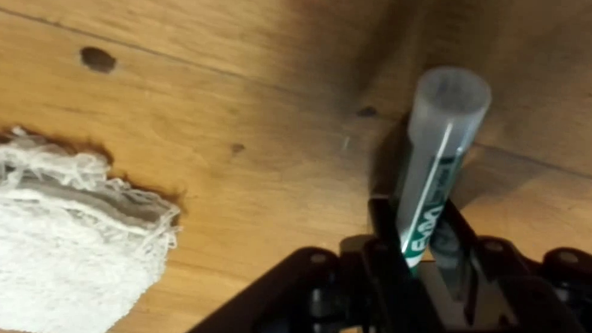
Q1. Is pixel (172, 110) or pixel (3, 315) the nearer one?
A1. pixel (172, 110)

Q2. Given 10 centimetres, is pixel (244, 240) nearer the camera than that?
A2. nope

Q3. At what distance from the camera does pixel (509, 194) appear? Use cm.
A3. 15.6 centimetres

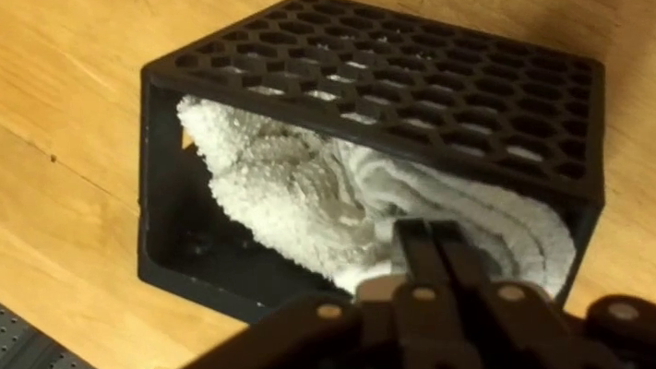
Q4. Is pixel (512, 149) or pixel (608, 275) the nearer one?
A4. pixel (512, 149)

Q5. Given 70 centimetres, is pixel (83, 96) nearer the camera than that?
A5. yep

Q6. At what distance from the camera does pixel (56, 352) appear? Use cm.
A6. 112.6 centimetres

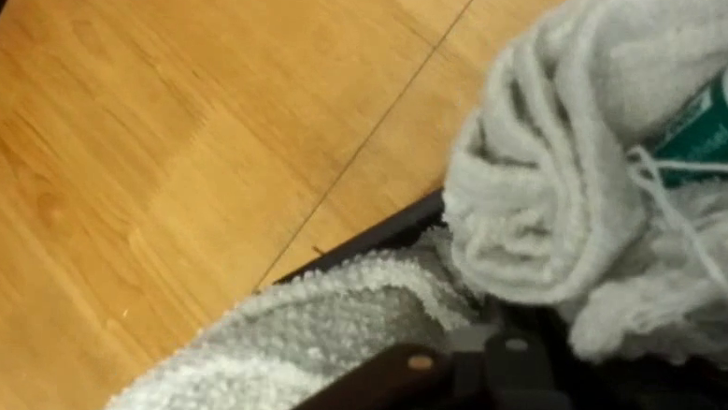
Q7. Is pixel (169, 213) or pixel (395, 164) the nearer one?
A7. pixel (395, 164)

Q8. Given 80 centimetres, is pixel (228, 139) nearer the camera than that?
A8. yep

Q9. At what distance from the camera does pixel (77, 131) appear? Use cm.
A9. 40.0 centimetres

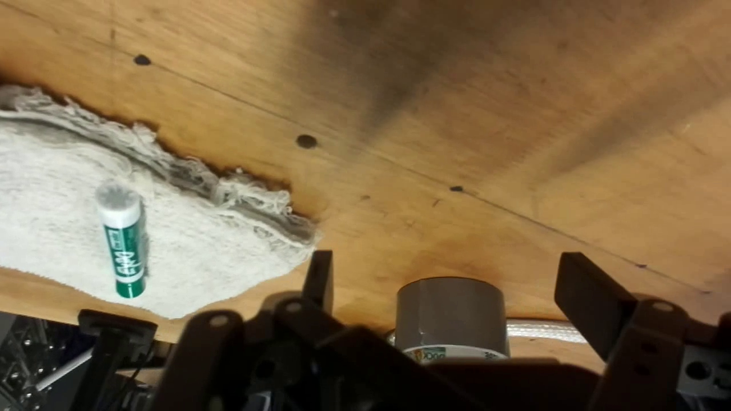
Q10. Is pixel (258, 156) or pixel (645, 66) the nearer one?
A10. pixel (645, 66)

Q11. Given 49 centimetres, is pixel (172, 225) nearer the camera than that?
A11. yep

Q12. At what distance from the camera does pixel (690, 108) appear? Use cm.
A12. 15.4 centimetres

